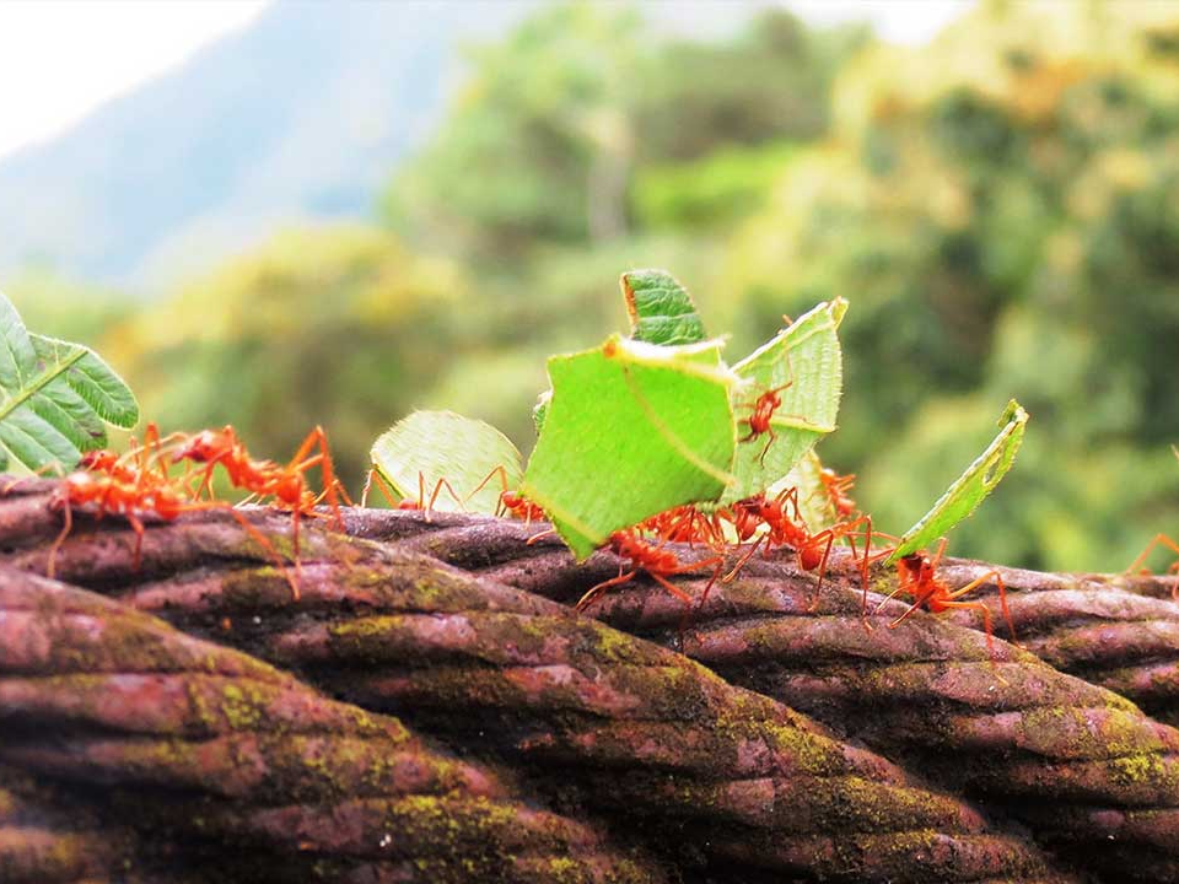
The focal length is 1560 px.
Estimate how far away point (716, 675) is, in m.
0.091
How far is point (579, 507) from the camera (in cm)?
8.9
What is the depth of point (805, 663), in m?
0.094
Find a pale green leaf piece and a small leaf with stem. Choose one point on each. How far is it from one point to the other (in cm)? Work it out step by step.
Pale green leaf piece: at (630, 436), depth ≈ 8.6 cm
Small leaf with stem: at (969, 485), depth ≈ 9.7 cm
Offset across the image ≈ 2.0 cm
Depth offset = 9.7 - 8.6 = 1.1 cm
Straight-line distance = √(offset across the image² + depth offset²) = √(2.0² + 1.1²) = 2.3 cm
